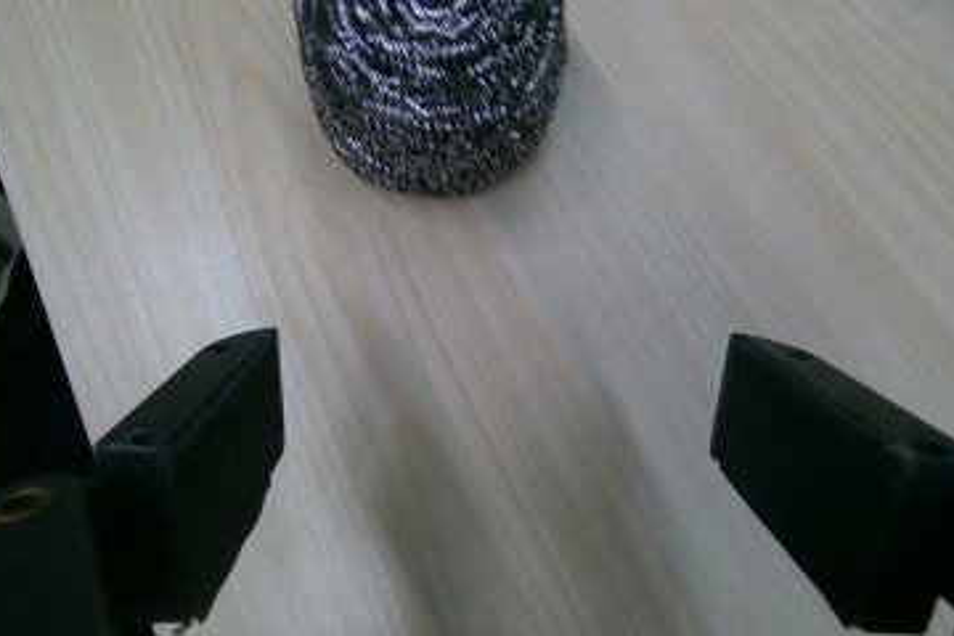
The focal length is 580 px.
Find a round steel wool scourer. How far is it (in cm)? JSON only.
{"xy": [433, 72], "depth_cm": 10.9}
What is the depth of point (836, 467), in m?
0.07
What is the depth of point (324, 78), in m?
0.12
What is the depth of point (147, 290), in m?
0.14
